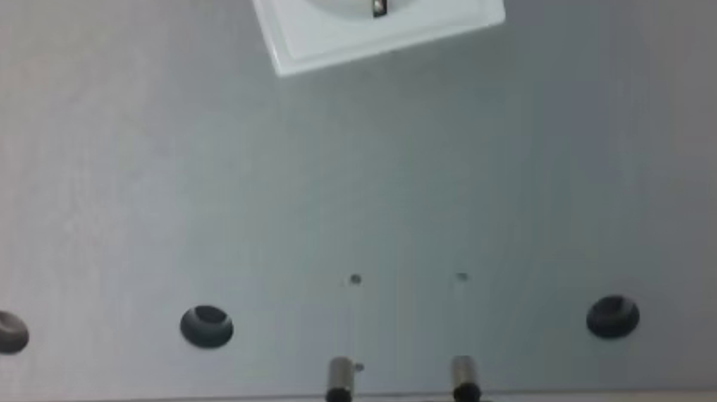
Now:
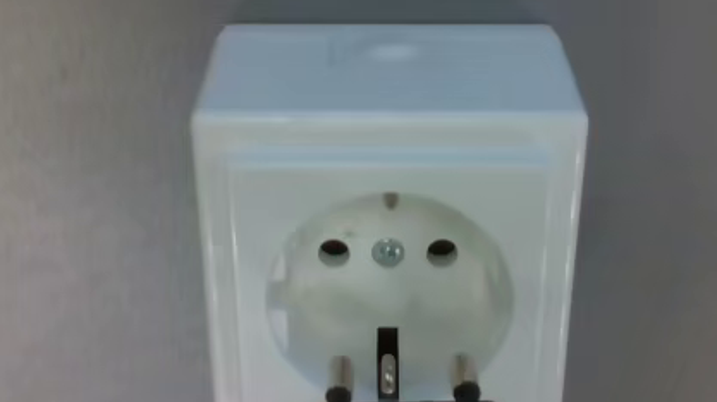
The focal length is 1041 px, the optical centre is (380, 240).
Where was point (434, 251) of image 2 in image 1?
out of view
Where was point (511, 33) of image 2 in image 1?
out of view
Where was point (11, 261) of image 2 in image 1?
[117, 29]
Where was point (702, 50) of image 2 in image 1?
out of view
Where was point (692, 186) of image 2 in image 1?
out of view
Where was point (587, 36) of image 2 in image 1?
out of view
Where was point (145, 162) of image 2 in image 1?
out of view
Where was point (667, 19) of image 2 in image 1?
out of view
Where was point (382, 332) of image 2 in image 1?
out of view
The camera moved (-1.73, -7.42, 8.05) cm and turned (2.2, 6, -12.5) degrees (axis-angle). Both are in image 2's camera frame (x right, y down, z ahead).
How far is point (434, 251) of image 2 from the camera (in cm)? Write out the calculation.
Match in image 1: out of view, so can't triangulate
Depth by eye ~ 18.3 cm
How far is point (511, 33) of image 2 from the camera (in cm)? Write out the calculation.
Match in image 1: out of view, so can't triangulate
Depth by eye ~ 19.3 cm
